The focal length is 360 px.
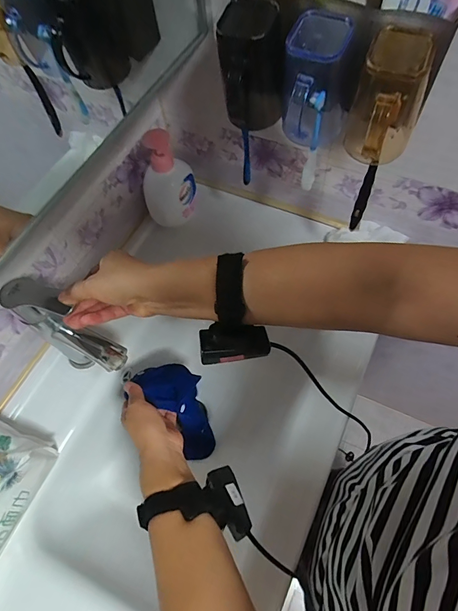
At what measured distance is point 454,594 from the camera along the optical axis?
0.185 metres

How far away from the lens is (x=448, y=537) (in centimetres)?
20.8

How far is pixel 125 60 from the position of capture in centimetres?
53.3

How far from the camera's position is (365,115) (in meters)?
0.397

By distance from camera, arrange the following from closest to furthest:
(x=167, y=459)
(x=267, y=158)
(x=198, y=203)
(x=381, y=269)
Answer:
(x=381, y=269)
(x=167, y=459)
(x=267, y=158)
(x=198, y=203)

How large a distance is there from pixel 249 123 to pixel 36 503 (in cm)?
59.4

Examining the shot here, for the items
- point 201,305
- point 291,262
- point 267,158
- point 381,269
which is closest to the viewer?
point 381,269

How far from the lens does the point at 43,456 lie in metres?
0.476

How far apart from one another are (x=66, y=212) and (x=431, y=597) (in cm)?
58.0

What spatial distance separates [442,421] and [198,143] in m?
1.140

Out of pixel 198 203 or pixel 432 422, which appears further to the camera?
pixel 432 422

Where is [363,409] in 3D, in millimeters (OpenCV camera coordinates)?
(496, 383, 1287)

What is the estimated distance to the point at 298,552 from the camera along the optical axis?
0.428 metres

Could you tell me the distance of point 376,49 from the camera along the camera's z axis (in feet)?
1.111

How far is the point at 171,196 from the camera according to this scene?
2.127 feet

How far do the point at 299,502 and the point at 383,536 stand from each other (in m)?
0.209

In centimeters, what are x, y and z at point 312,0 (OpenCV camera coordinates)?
(8.5, -30.8, 38.2)

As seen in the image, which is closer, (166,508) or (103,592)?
(166,508)

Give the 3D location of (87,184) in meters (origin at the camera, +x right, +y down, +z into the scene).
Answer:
(-0.209, -0.179, 0.558)

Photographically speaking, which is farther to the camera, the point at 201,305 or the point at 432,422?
the point at 432,422

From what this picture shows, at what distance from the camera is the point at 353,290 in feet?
0.949

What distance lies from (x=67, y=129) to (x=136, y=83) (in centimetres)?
24.5

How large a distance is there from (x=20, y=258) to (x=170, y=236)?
0.307 metres
